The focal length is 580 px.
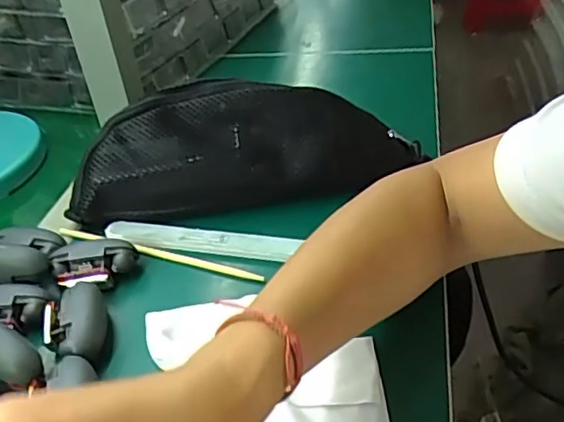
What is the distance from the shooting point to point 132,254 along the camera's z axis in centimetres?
43.4

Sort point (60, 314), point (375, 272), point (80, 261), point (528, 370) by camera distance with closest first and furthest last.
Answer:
point (375, 272)
point (60, 314)
point (80, 261)
point (528, 370)

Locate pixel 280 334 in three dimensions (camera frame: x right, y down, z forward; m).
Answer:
(-0.001, 0.052, 0.243)

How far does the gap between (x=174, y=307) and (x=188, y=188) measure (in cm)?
10.7

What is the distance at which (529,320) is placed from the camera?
4.118ft

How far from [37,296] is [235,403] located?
23.5cm

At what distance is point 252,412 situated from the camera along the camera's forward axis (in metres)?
0.220

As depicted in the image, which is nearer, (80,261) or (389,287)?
(389,287)

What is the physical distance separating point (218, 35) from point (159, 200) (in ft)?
1.203

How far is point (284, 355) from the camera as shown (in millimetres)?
239

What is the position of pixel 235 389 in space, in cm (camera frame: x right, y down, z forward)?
(-1.8, 6.8, 22.1)

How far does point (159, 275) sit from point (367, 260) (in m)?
0.194

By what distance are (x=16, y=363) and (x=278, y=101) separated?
27.2cm

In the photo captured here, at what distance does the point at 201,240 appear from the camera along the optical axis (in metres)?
0.453

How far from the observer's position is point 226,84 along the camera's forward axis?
47.4 centimetres

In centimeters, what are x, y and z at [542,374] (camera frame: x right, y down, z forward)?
(50.6, 31.7, 112.2)

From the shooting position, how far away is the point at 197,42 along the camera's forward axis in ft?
2.360

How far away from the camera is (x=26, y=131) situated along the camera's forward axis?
61.5 centimetres

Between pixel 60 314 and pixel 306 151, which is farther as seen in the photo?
pixel 306 151

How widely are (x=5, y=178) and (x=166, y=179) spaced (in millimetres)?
192

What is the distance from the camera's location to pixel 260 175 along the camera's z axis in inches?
18.85

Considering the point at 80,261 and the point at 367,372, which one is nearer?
the point at 367,372

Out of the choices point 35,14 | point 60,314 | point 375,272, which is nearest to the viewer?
point 375,272
